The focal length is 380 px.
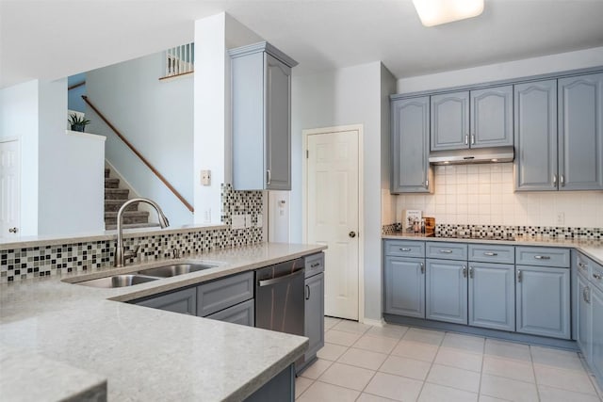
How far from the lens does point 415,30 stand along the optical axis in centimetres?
324

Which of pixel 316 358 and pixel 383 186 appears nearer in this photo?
pixel 316 358

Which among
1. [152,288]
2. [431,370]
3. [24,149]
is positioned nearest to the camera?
[152,288]

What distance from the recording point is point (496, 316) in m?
3.46

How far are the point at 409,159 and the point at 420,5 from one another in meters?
1.74

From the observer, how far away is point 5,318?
1167 mm

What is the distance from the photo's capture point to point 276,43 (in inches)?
139

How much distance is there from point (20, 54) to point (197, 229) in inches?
117

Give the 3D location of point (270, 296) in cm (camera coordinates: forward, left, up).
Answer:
(237, 19, -60)

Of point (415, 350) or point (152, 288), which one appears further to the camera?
point (415, 350)

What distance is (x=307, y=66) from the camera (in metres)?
4.11

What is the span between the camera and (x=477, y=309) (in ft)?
11.6

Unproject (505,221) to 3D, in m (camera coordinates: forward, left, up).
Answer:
(3.92, -2.13, -0.22)

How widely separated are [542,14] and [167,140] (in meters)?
4.75

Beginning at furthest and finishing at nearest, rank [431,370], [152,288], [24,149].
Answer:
[24,149] > [431,370] > [152,288]

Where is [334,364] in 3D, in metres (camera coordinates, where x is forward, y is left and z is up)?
(2.92, -0.26, -1.28)

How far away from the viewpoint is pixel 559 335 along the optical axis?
3.21m

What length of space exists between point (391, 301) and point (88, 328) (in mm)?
3310

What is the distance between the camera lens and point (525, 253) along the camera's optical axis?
132 inches

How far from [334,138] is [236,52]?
5.21 ft

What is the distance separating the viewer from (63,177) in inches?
183

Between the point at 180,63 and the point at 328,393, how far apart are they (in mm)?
5141

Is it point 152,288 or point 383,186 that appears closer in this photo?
point 152,288
